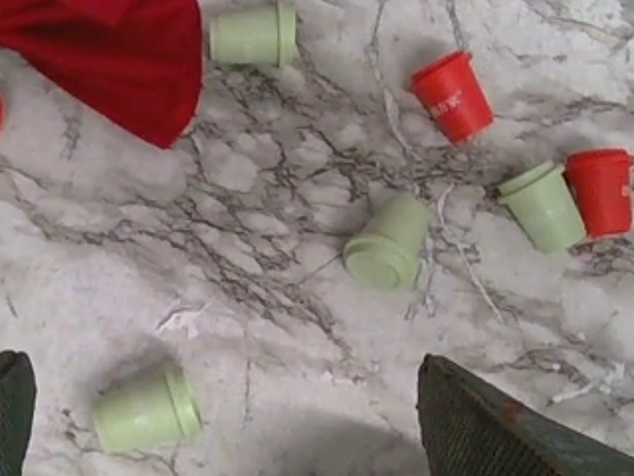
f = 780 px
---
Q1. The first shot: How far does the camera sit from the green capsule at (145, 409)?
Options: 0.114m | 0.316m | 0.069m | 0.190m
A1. 0.316m

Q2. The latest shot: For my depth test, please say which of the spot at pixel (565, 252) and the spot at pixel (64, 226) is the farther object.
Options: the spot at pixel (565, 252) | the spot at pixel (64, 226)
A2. the spot at pixel (565, 252)

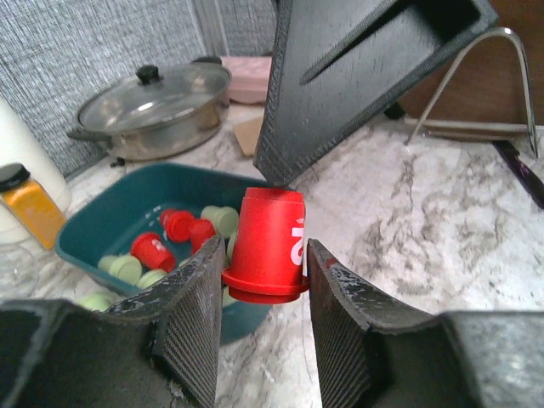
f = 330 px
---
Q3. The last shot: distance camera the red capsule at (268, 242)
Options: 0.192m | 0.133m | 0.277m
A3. 0.133m

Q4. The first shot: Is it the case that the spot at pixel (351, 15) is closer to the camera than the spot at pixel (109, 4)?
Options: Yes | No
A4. No

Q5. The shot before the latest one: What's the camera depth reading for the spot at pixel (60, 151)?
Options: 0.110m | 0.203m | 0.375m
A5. 0.375m

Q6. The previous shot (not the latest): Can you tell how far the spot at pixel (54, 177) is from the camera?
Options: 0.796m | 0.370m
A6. 0.370m

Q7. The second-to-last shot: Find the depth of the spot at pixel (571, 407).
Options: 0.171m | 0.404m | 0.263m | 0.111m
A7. 0.404m

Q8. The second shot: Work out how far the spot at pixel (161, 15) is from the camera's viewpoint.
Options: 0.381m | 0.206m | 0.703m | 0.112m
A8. 0.703m

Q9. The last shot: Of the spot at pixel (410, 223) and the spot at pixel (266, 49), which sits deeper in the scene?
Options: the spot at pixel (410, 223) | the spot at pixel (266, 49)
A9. the spot at pixel (266, 49)

